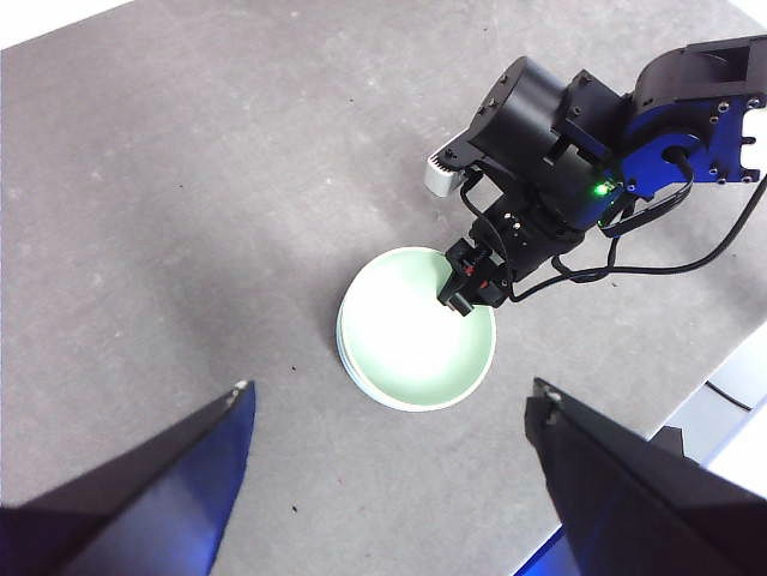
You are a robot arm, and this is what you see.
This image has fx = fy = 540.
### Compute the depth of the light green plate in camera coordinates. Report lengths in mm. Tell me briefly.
The light green plate has a depth from the camera of 491 mm.

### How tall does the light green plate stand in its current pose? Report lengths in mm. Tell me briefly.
The light green plate stands 75 mm high.

